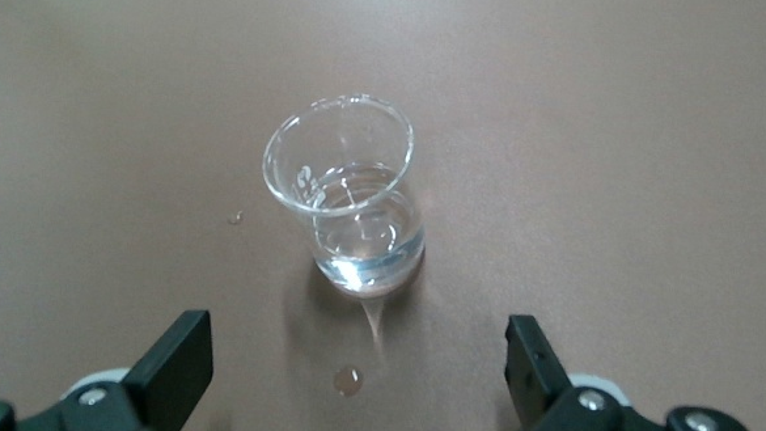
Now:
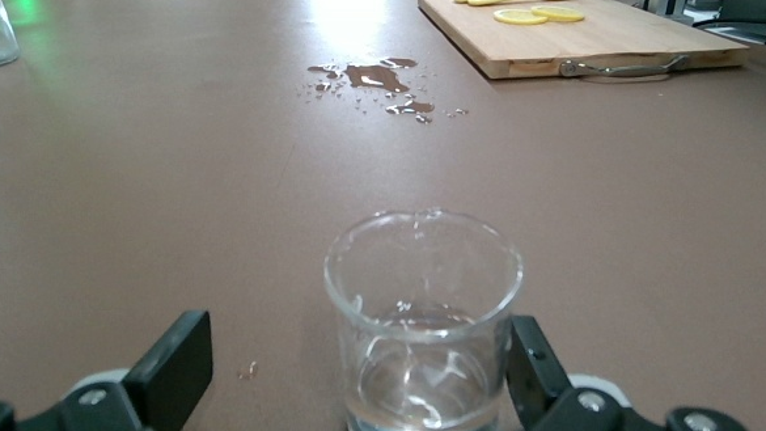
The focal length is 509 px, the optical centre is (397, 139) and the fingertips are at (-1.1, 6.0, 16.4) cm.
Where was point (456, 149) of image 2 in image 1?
out of view
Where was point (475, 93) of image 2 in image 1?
out of view
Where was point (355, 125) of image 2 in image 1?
out of view
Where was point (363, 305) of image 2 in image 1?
[311, 171]
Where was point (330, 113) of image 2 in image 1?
out of view
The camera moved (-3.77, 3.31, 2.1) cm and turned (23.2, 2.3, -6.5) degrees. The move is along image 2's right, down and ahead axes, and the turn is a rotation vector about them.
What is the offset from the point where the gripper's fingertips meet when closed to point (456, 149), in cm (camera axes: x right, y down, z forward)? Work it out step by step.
Match in image 1: out of view, so can't triangulate
Depth by eye ≈ 31.0 cm
Right of the camera = (x - centre x) * depth / focal length = (456 - 397) * 31.0 / 509 = 3.6 cm
Down from the camera = (y - centre y) * depth / focal length = (149 - 139) * 31.0 / 509 = 0.6 cm
From the fingertips = (right, down, depth) - fingertips = (3.6, 0.6, 31.0) - (-1.1, 6.0, 16.4) = (4.7, -5.4, 14.6) cm
If I closed now, would that point be between the fingertips? no
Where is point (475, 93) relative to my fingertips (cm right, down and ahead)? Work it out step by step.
Match in image 1: out of view, so can't triangulate
Depth by eye ≈ 39.6 cm
Right of the camera = (x - centre x) * depth / focal length = (475 - 397) * 39.6 / 509 = 6.1 cm
Down from the camera = (y - centre y) * depth / focal length = (93 - 139) * 39.6 / 509 = -3.6 cm
From the fingertips = (right, down, depth) - fingertips = (6.1, -3.6, 39.6) - (-1.1, 6.0, 16.4) = (7.2, -9.6, 23.2) cm
If I closed now, would that point be between the fingertips? no
